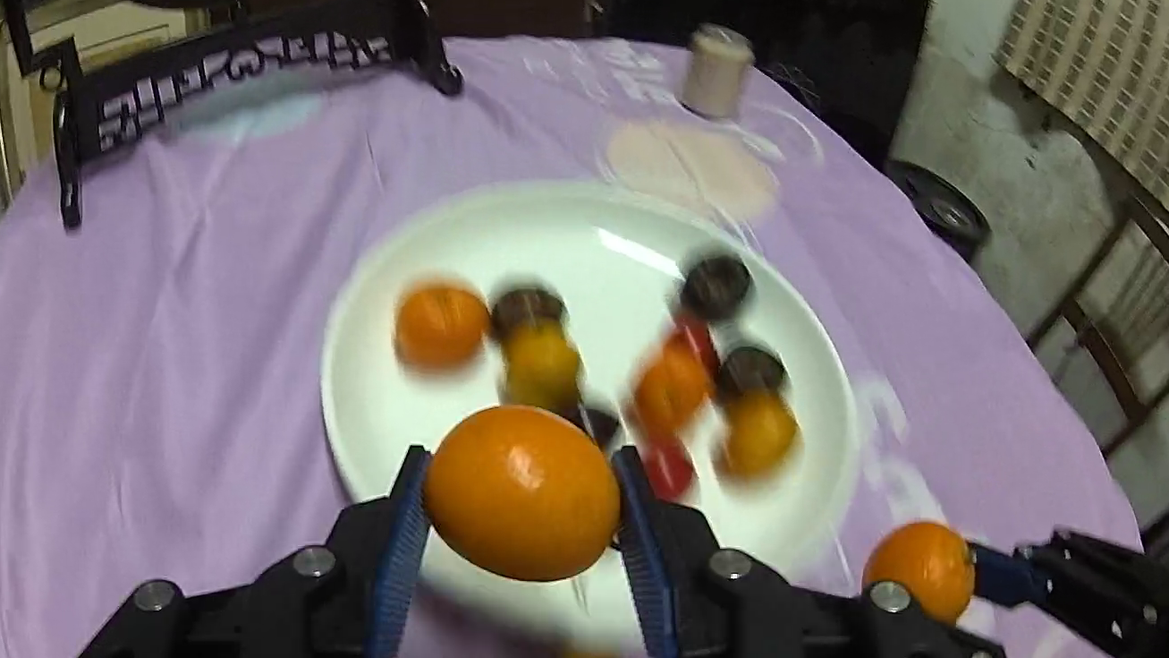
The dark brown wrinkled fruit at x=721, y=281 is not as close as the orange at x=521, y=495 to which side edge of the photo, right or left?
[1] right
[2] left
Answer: [2] left
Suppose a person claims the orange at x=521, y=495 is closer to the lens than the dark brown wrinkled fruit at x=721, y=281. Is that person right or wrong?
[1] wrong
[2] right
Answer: [2] right
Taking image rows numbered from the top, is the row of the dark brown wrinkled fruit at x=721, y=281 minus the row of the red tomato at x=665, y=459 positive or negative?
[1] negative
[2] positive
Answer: [1] negative
